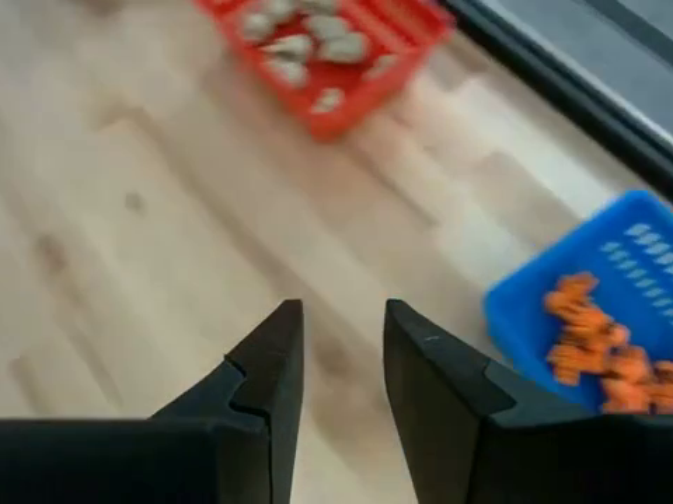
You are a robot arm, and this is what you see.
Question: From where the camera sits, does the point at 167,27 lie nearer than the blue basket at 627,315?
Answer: no

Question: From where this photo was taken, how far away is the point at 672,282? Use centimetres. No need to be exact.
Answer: around 27 centimetres

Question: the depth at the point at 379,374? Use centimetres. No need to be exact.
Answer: around 28 centimetres

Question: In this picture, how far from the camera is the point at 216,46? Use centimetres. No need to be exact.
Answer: around 36 centimetres

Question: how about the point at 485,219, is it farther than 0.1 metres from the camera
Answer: yes

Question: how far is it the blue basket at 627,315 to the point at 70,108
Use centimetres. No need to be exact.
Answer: around 42 centimetres

